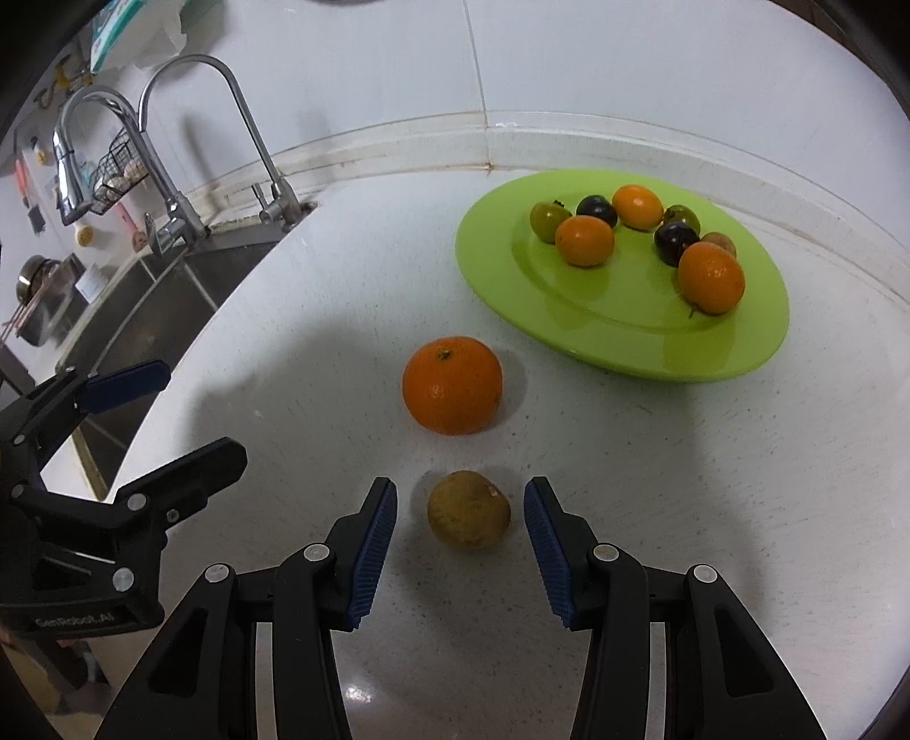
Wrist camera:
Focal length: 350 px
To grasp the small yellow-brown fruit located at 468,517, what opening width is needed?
2.9 cm
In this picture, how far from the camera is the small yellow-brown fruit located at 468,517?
10.8 cm
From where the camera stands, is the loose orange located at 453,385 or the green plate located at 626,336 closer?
The loose orange
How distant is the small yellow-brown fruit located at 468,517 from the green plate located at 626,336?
10.7 cm
